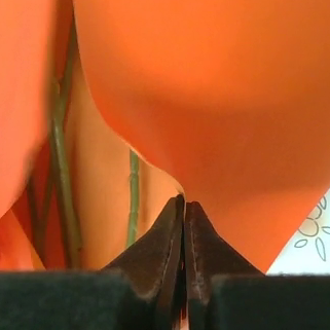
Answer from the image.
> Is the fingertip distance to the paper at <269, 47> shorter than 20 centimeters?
yes
